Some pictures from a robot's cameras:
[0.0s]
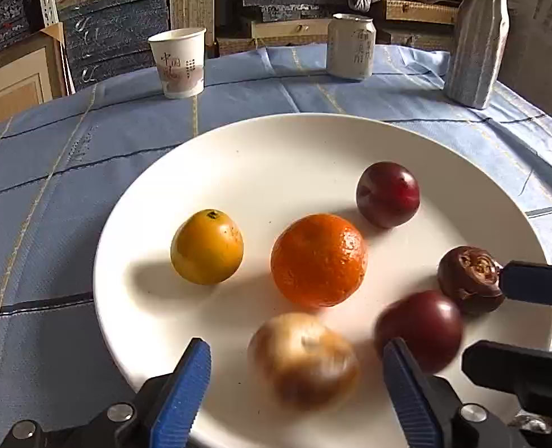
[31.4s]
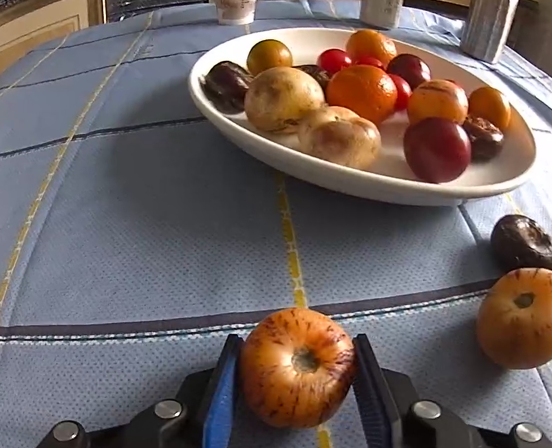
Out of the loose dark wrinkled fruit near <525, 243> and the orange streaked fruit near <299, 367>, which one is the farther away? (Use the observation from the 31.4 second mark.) Probably the loose dark wrinkled fruit.
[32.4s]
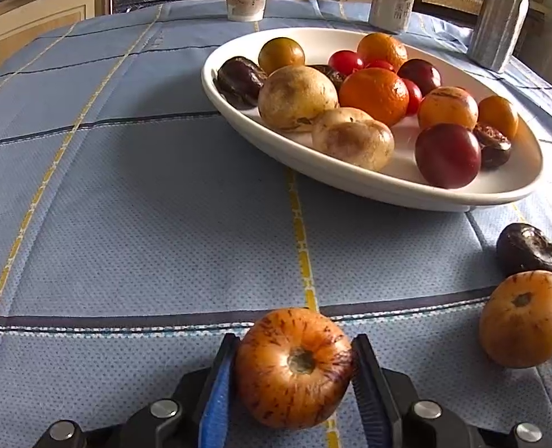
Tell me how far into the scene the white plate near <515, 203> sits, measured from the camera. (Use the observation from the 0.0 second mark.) 0.192 m.
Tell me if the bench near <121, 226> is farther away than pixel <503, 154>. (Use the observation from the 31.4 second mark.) No.
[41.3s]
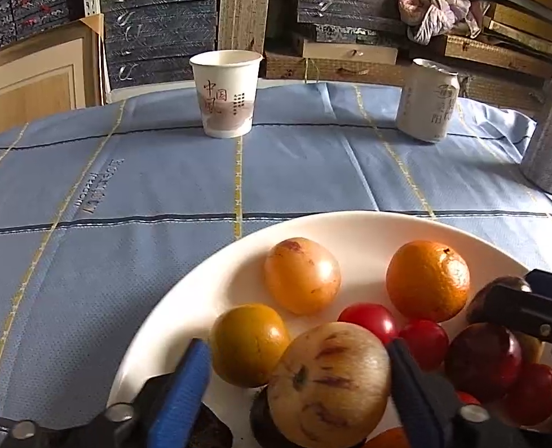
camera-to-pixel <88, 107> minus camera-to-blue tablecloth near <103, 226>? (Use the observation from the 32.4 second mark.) It's 0.088 m deeper.
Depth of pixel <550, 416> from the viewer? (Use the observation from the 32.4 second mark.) Its depth is about 0.101 m.
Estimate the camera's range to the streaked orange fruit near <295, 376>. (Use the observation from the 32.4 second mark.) 0.095 m from the camera.
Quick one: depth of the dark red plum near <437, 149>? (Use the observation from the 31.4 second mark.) Its depth is about 0.166 m.
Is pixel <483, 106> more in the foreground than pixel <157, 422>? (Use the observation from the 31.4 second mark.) No.
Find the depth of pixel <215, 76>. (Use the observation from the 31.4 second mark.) I'd estimate 0.213 m.
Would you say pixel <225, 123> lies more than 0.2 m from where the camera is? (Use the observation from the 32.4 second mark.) Yes.
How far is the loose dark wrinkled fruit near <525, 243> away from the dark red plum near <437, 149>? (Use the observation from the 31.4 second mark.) Around 0.068 m.
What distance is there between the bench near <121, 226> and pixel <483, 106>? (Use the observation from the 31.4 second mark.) Somewhere around 0.258 m.
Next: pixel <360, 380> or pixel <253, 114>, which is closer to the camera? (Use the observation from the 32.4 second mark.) pixel <360, 380>
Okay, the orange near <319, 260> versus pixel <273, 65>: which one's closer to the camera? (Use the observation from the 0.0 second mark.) Pretty sure it's the orange near <319, 260>.
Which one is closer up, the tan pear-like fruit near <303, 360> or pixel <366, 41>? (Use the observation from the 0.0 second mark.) The tan pear-like fruit near <303, 360> is nearer the lens.
